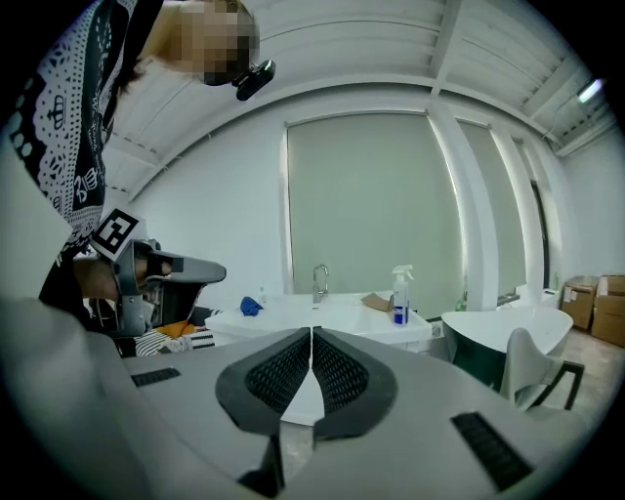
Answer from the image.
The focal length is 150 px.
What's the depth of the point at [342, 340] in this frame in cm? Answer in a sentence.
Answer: In this image, the depth of the point at [342, 340] is roughly 8.5 cm.
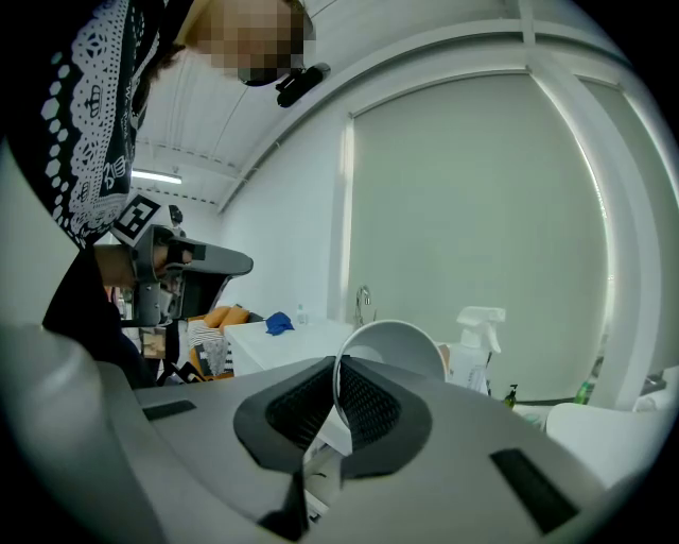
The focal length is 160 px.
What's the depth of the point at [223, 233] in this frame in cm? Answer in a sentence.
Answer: In this image, the depth of the point at [223, 233] is roughly 293.4 cm.
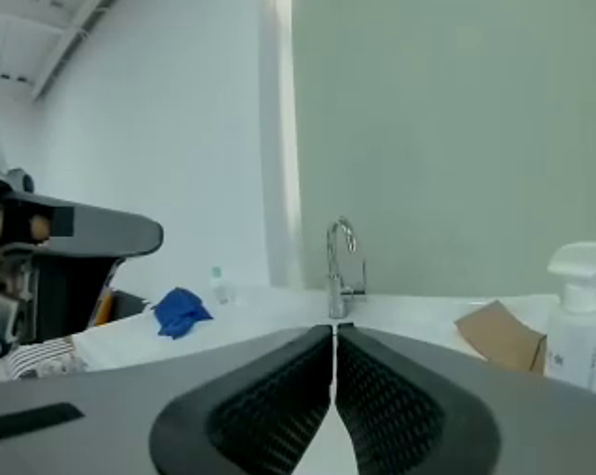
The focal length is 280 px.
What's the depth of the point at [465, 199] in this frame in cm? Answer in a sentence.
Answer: In this image, the depth of the point at [465, 199] is roughly 70.7 cm.
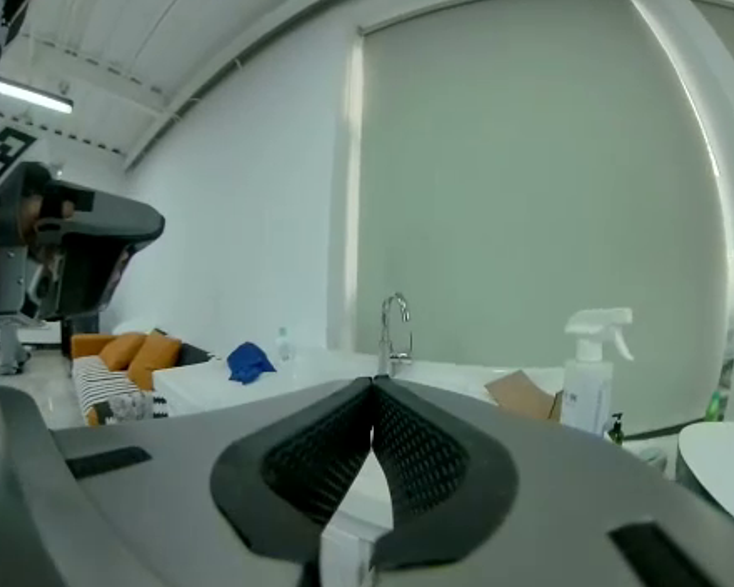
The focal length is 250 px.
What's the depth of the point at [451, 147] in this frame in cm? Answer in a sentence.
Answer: In this image, the depth of the point at [451, 147] is roughly 85.1 cm.
